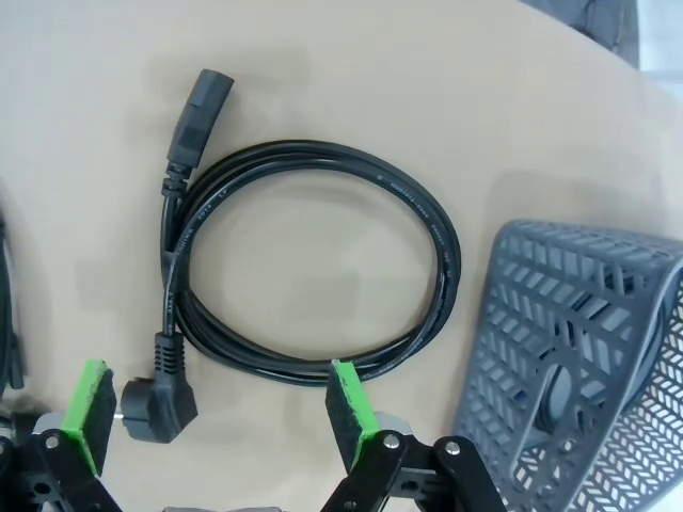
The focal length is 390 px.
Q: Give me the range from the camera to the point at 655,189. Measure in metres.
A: 0.250 metres
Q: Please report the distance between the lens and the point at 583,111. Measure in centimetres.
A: 21.5 centimetres
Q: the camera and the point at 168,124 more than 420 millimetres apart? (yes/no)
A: no
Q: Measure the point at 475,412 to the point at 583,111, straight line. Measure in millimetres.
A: 222 millimetres
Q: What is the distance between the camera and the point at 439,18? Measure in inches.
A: 7.1 inches
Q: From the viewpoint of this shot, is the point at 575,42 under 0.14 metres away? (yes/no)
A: no
